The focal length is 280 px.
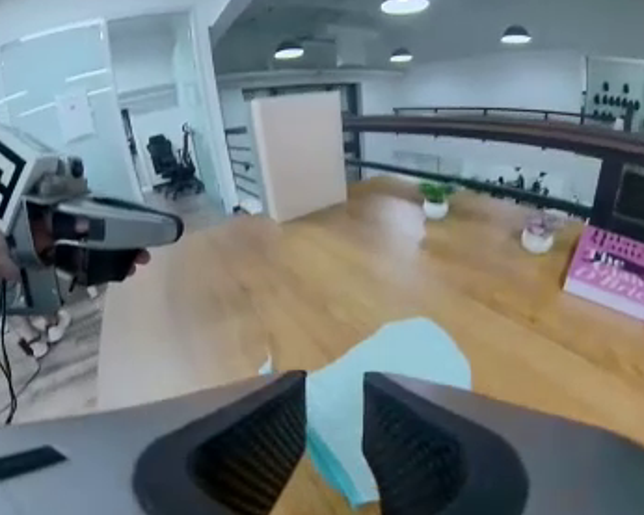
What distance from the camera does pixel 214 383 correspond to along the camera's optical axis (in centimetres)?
33.8

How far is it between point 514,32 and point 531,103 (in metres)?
1.615

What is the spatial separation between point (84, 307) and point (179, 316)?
2.257 meters

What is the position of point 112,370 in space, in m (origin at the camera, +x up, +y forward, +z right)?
(-0.174, 0.360, -0.312)

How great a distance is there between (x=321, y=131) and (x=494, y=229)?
50.7 centimetres

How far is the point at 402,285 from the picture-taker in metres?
0.459

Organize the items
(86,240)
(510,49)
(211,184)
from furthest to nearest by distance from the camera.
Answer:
(510,49) → (211,184) → (86,240)

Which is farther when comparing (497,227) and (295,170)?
(295,170)

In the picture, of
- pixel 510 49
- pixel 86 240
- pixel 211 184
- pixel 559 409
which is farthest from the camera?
pixel 510 49

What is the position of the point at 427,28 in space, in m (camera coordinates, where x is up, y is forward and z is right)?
(4.921, 4.669, 2.226)

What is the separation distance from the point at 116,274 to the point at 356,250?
1.405 ft

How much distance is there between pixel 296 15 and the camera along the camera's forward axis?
425.9 centimetres

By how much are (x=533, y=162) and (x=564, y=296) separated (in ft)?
19.367

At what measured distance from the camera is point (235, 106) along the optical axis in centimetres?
504.0

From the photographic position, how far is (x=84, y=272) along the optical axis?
0.237m

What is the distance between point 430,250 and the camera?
1.770ft

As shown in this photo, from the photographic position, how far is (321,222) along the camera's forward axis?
0.727 metres

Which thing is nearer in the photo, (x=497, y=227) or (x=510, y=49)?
(x=497, y=227)

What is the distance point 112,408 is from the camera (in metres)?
0.305

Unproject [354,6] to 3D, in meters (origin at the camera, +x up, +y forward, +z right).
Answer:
(4.775, 4.135, 0.556)

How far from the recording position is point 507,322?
0.348 m

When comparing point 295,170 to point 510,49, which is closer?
point 295,170

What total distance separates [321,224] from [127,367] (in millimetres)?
515
